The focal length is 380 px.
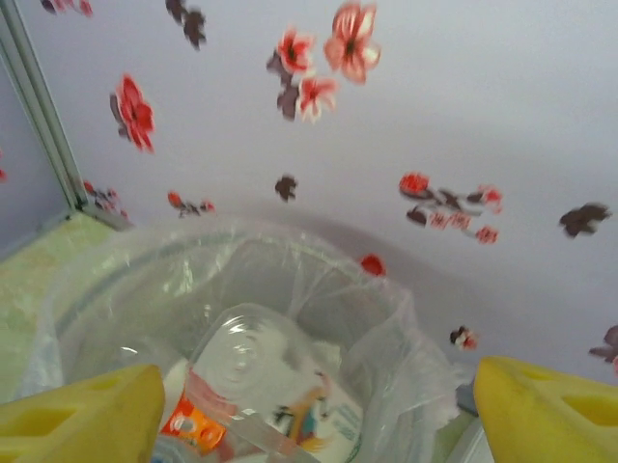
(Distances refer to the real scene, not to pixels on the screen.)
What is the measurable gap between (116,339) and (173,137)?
345 mm

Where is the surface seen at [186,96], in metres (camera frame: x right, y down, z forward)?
(-0.164, -0.178, 0.493)

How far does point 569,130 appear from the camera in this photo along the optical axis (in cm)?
32.0

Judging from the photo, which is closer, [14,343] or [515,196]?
[515,196]

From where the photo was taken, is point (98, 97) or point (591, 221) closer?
point (591, 221)

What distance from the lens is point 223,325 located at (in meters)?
0.293

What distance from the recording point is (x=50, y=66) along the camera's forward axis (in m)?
0.580

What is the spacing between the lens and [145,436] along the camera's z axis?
8.5cm

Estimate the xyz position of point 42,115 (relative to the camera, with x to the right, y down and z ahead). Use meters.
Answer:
(-0.458, -0.199, 0.632)

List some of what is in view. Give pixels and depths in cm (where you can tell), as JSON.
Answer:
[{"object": "plastic bottles", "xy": [261, 386], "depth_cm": 27.0}, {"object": "clear bag", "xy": [406, 338]}]

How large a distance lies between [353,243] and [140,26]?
383mm

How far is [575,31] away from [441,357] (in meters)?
0.266

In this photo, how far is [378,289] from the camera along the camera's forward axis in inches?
12.36

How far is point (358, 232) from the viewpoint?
0.493m

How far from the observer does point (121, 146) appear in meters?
0.615

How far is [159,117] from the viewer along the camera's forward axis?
0.537 metres

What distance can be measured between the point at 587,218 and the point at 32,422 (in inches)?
16.79
